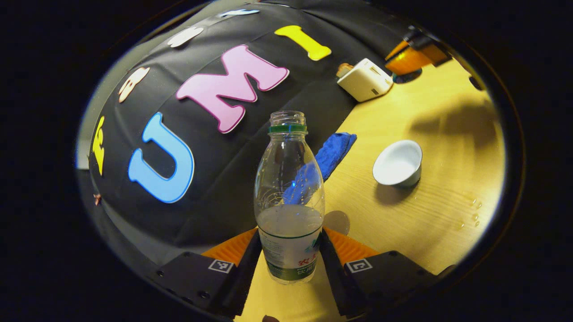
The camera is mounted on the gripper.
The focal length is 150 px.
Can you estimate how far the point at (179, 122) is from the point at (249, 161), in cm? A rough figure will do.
Somewhere around 30 centimetres.
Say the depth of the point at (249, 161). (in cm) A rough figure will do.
Estimated at 48 centimetres.
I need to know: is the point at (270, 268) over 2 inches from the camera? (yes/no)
Yes
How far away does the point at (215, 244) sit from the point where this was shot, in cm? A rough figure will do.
It's about 52 centimetres away.
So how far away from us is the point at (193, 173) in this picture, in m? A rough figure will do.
I'd estimate 0.42 metres.
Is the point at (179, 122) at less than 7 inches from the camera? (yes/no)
No
